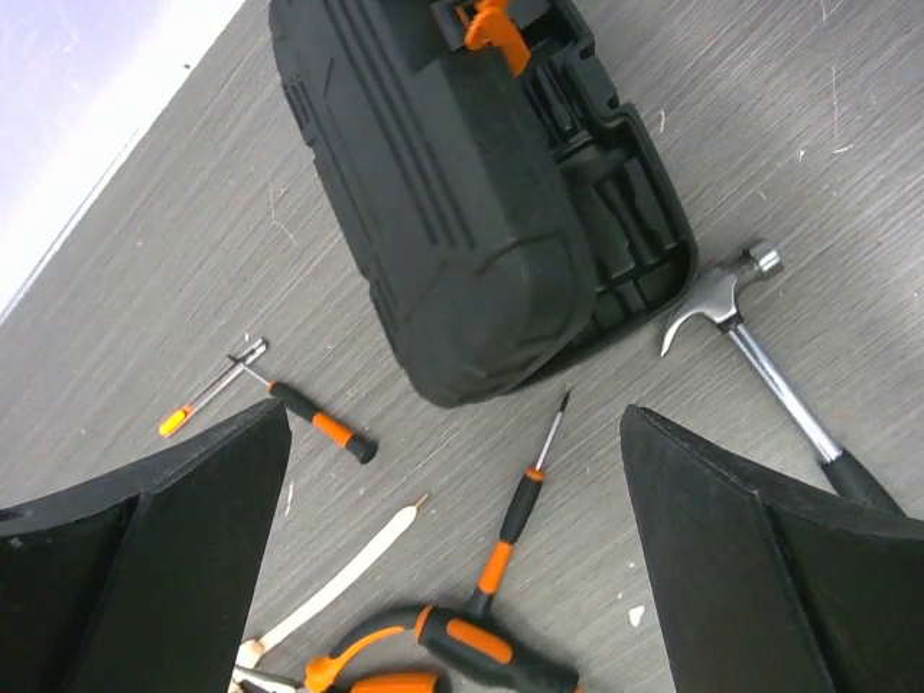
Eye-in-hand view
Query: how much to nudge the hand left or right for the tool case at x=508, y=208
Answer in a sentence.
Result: The TCP must translate sideways to align with the tool case, by 0.7 inches to the right.
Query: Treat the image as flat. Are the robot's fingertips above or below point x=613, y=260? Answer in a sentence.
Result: The robot's fingertips appear below point x=613, y=260 in the image.
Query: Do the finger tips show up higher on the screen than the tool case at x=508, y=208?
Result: No.
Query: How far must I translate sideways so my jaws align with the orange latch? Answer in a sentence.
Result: The horizontal offset in the image from the tool tip to the orange latch is 0.5 inches to the right.
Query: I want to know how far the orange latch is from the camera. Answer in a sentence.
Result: Measured from the camera, the orange latch is 7.9 inches away.
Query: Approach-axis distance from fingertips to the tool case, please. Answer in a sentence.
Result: In the pointing direction, the distance still to close between the jaws and the tool case is 2.9 inches.
